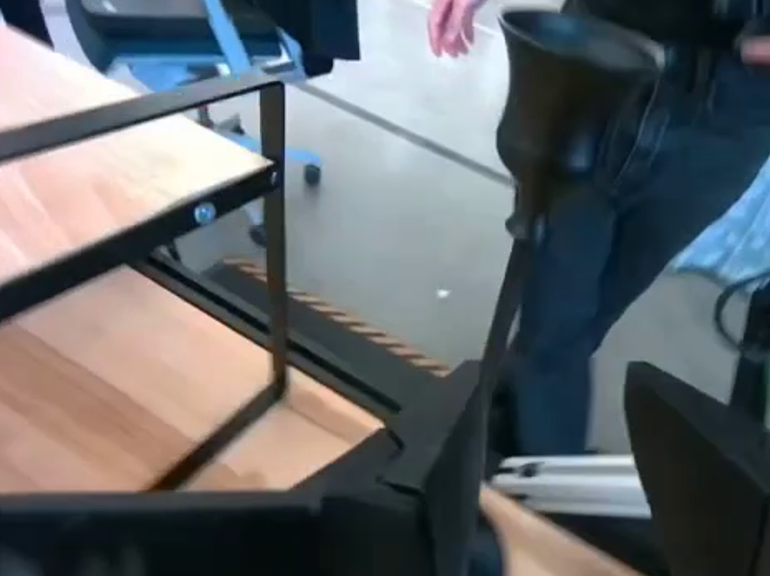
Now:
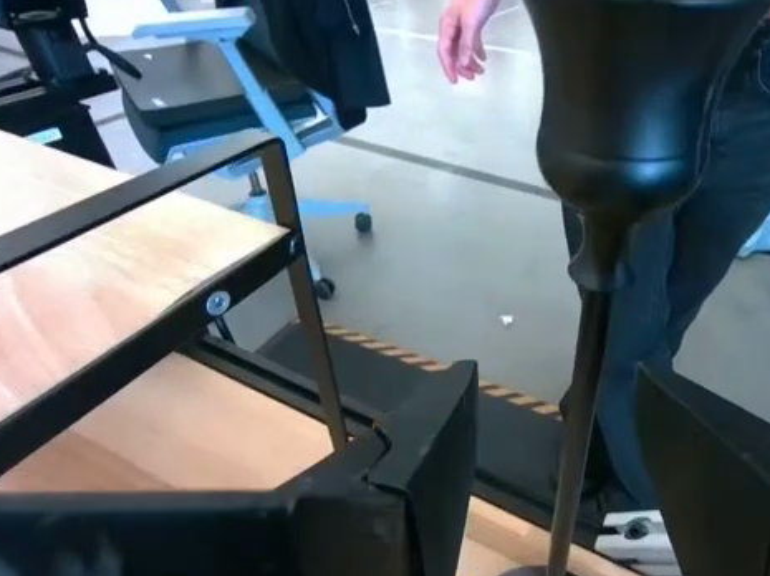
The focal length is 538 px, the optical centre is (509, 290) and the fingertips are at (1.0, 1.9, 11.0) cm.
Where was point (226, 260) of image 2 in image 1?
[215, 179]
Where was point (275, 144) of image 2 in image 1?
[277, 86]
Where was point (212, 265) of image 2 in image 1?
[203, 181]
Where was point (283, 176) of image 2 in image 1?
[279, 115]
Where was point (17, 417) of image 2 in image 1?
[24, 275]
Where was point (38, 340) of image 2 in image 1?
[45, 215]
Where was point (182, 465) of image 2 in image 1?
[123, 367]
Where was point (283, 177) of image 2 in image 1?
[279, 117]
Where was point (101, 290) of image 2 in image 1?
[102, 185]
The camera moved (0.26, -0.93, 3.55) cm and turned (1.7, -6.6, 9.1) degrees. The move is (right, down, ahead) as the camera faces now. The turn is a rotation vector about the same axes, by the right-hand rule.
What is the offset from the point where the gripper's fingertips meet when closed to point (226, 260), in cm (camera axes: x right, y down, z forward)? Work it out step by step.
In image 1: (215, 179)
Lens distortion: small
Without the rotation = (215, 179) rotated by (-1.7, 6.6, -9.1) degrees = (280, 241)
Disparity in x = 280 − 226 = 54 px
Pixels from centre = 280 − 509 = -229 px
Depth = (focal length × move right − pixels from centre × move ahead) ÷ disparity = (538 × 0.26 − (-229) × 3.55) ÷ 54 = (139.88 − (-812.95)) ÷ 54 = 952.83 ÷ 54 = 17.6 cm
Right of the camera = (x − centre x) × depth ÷ focal length = (226 − 509) × 17.6 ÷ 538 = -9.3 cm
Down from the camera = (y − centre y) × depth ÷ focal length = (260 − 290) × 17.6 ÷ 538 = -1.0 cm
From the fingertips = (right, down, depth) − fingertips = (-9.3, -1.0, 17.6) − (1.0, 1.9, 11.0) = (-10.3, -2.9, 6.6) cm
Between the fingers? no
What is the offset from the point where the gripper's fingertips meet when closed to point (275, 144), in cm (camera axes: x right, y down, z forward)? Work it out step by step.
In image 1: (277, 86)
Lens distortion: small
Without the rotation = (277, 86) rotated by (-1.7, 6.6, -9.1) degrees = (323, 145)
Disparity in x = 323 − 275 = 48 px
Pixels from centre = 323 − 509 = -186 px
Depth = (focal length × move right − pixels from centre × move ahead) ÷ disparity = (538 × 0.26 − (-186) × 3.55) ÷ 48 = (139.88 − (-660.3)) ÷ 48 = 800.18 ÷ 48 = 16.7 cm
Right of the camera = (x − centre x) × depth ÷ focal length = (275 − 509) × 16.7 ÷ 538 = -7.3 cm
Down from the camera = (y − centre y) × depth ÷ focal length = (144 − 290) × 16.7 ÷ 538 = -4.5 cm
From the fingertips = (right, down, depth) − fingertips = (-7.3, -4.5, 16.7) − (1.0, 1.9, 11.0) = (-8.3, -6.4, 5.7) cm
Between the fingers? no
